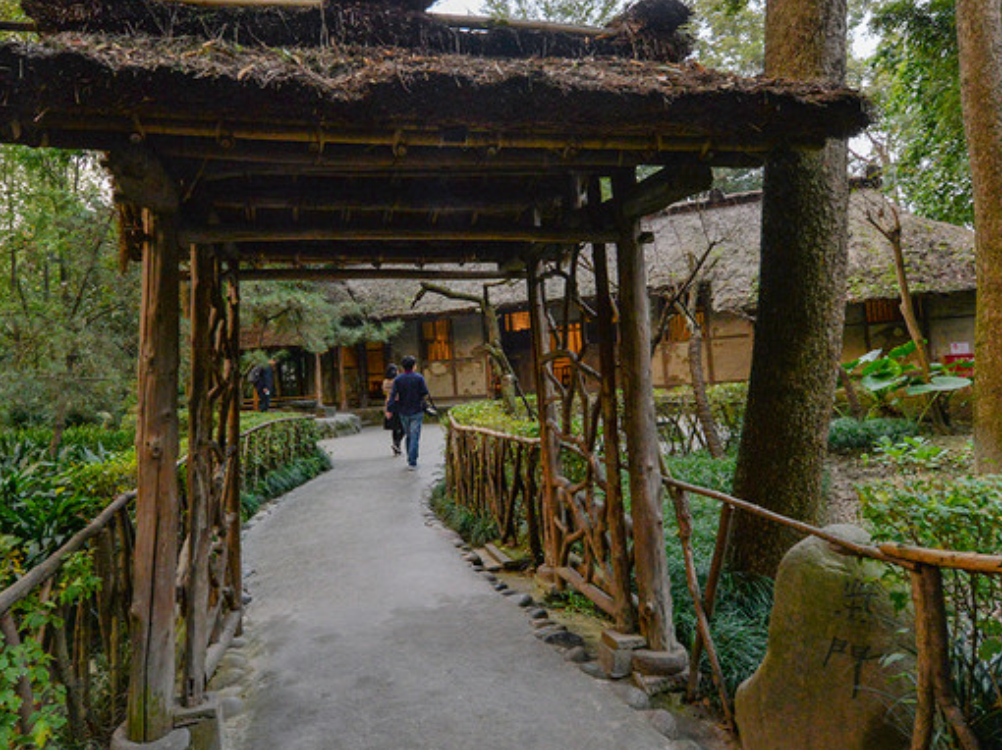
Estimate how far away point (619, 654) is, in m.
3.439
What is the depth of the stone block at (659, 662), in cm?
330.9
